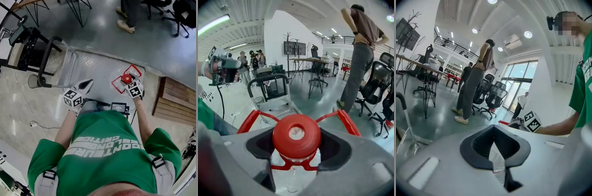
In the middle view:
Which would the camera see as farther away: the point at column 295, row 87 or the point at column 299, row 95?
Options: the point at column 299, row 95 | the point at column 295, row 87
the point at column 295, row 87
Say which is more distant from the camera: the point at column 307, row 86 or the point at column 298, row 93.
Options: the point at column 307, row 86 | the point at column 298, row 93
the point at column 307, row 86
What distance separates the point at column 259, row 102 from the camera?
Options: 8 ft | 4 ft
4 ft
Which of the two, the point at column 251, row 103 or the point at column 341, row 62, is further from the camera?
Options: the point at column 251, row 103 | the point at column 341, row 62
the point at column 341, row 62
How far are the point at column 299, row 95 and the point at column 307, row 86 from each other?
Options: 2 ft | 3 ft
2 ft
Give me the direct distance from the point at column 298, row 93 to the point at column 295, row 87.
1 ft
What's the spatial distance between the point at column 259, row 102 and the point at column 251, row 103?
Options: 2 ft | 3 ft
2 ft
